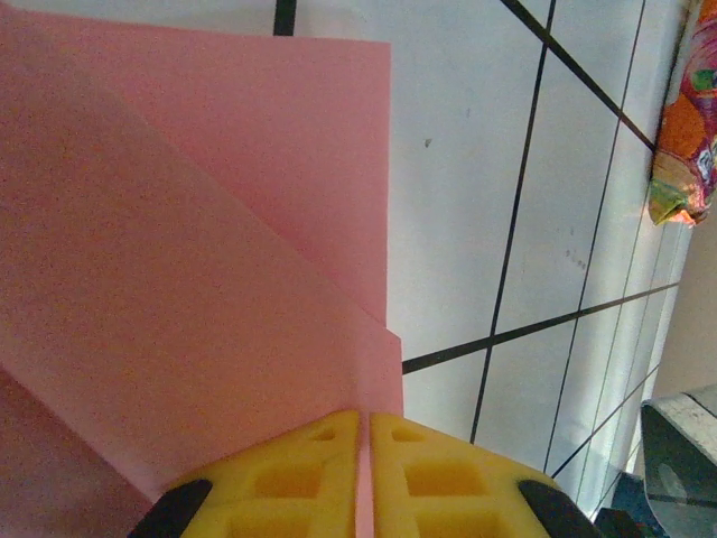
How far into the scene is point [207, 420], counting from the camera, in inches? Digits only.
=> 2.7
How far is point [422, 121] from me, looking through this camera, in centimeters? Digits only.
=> 10.2
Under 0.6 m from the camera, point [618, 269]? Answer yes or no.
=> Yes
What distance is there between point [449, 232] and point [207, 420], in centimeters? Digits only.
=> 7.8
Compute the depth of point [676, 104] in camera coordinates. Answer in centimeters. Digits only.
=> 26.6
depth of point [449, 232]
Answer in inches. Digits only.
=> 4.7
